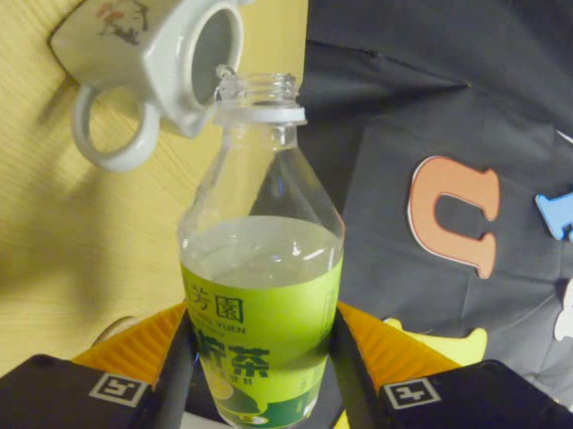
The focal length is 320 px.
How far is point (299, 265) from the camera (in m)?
0.096
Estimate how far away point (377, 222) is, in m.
0.644
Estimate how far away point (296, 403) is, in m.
0.110
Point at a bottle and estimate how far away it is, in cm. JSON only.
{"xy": [260, 225], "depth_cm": 9.9}
